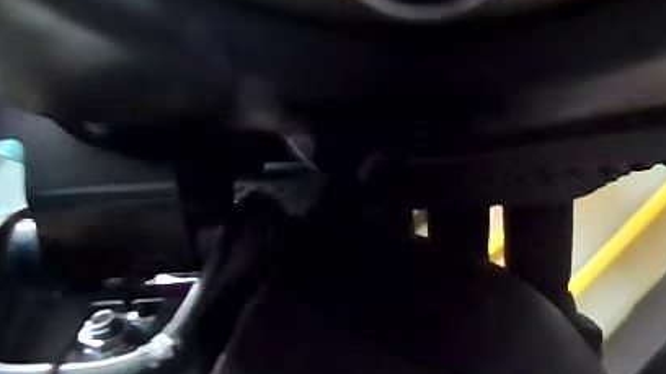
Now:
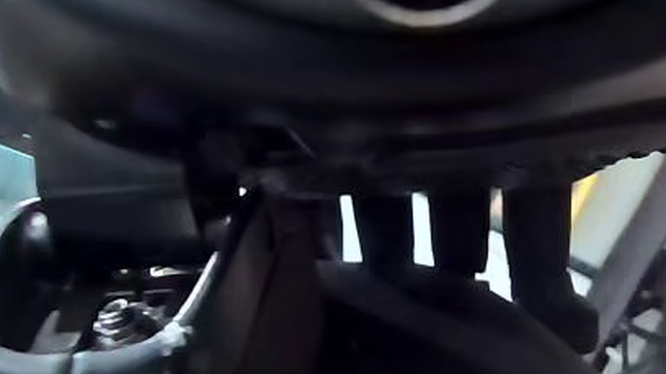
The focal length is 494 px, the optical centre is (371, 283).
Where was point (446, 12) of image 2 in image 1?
moved
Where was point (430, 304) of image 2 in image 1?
moved
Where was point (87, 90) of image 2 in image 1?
on the gripper
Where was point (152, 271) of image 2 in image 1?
moved
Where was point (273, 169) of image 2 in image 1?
on the gripper
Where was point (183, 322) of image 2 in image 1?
moved
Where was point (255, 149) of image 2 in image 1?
on the gripper
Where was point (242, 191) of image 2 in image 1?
moved
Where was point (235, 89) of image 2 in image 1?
on the gripper
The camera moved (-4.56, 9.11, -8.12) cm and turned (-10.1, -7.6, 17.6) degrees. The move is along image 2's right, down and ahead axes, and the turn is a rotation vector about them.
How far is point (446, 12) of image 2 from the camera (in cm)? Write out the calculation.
In image 1: it moved, so can't triangulate
Estimated depth ≈ 4.9 cm
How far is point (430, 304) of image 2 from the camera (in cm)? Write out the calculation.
In image 1: it moved, so can't triangulate
Estimated depth ≈ 9.1 cm
